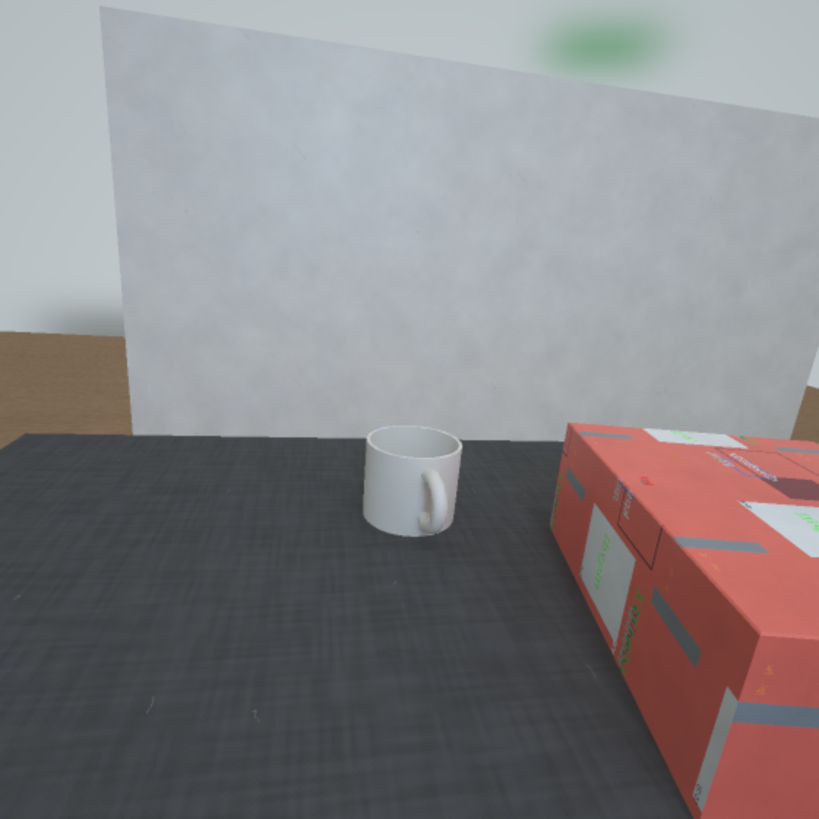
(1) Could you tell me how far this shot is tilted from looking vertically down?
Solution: 73 deg
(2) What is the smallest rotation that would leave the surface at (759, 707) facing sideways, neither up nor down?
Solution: 0 deg
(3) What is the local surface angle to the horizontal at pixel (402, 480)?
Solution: 90 deg
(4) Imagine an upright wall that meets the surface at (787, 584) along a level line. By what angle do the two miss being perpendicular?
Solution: 0 deg
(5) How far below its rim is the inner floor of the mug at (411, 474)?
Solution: 2 inches
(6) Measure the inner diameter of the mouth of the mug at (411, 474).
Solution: 3 inches
